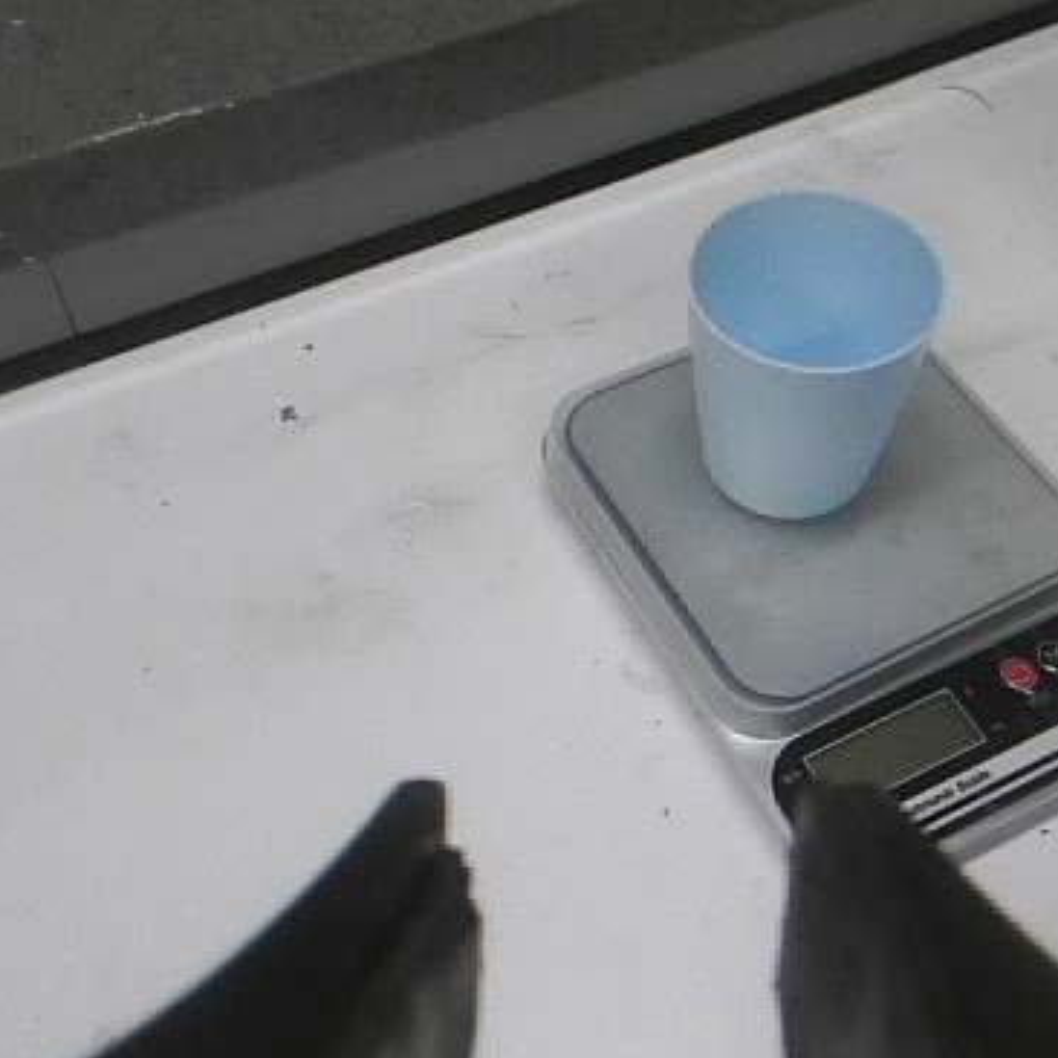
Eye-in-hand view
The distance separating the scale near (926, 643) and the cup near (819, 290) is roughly 0.114 m.
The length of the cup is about 0.099 m.
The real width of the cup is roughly 0.066 m.
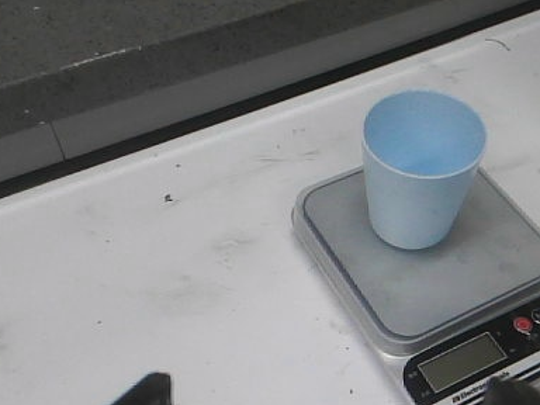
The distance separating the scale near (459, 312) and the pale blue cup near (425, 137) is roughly 0.114 m.
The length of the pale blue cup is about 0.100 m.
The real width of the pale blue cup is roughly 0.064 m.
